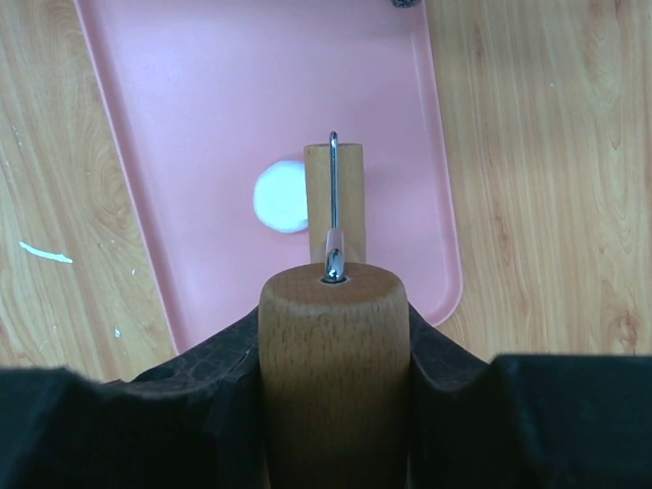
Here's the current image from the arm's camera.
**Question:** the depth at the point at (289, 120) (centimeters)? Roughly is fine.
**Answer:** 31cm

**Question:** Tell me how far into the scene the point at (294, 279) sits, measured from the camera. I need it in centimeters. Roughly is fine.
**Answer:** 9cm

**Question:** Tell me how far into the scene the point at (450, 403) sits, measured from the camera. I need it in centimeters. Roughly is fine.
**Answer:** 5cm

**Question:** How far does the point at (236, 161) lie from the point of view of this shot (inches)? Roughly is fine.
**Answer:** 12in

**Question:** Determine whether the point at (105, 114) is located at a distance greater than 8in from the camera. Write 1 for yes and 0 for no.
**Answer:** 1

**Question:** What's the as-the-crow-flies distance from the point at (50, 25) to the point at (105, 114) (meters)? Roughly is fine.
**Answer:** 0.06m

